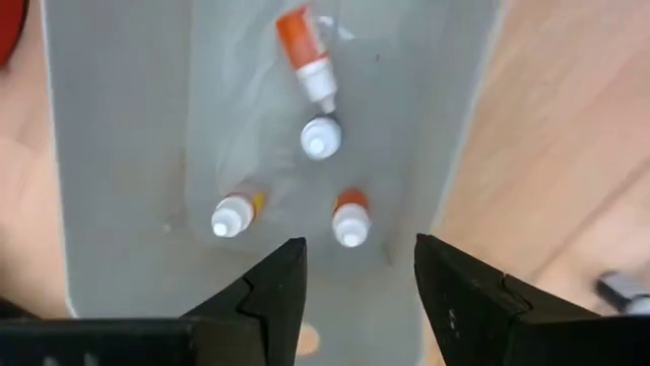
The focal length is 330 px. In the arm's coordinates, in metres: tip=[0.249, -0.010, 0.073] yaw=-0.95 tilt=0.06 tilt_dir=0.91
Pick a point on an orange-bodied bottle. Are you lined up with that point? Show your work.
Orange-bodied bottle: at (350, 220)
Going straight down, the gripper lands at: (348, 180)
Offset right in the image ~ 0.000 m
Offset up in the image ~ -0.009 m
Image right, in the arm's axes = (cos(yaw), sin(yaw)) = (cos(-0.95), sin(-0.95)) = (0.582, -0.813)
Image up, in the arm's axes = (-sin(yaw), cos(yaw)) = (0.813, 0.582)
Move = offset right * image right + offset up * image up = 0.000 * (0.582, -0.813) + (-0.009) * (0.813, 0.582) = (-0.007, -0.005) m
Target = tip + move = (0.249, -0.010) + (-0.007, -0.005) = (0.242, -0.015) m
Length of the move = sqrt((-0.007)**2 + (-0.005)**2) = 0.009 m
Lined up (within 0.02 m)? 0.009 < 0.02, so yes
